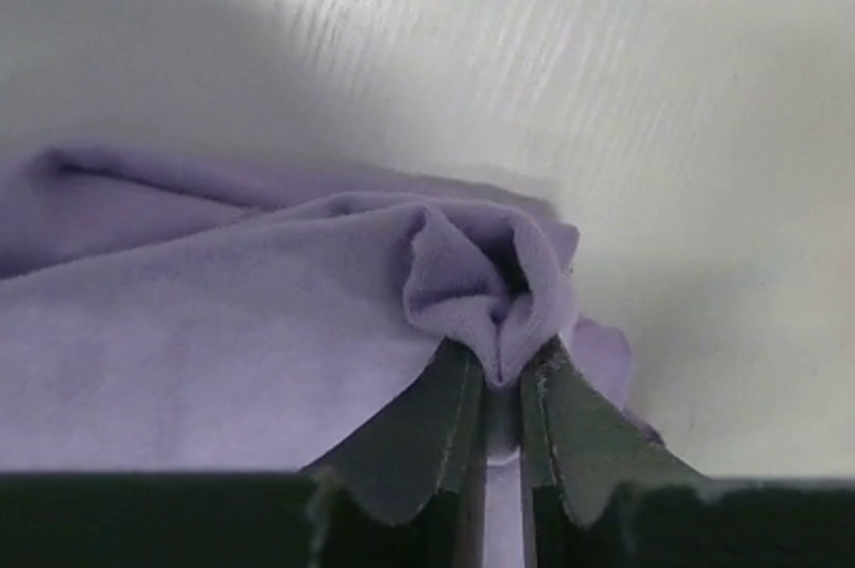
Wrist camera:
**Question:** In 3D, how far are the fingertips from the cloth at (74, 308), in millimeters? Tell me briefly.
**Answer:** The distance separating the cloth at (74, 308) from the fingertips is 89 mm.

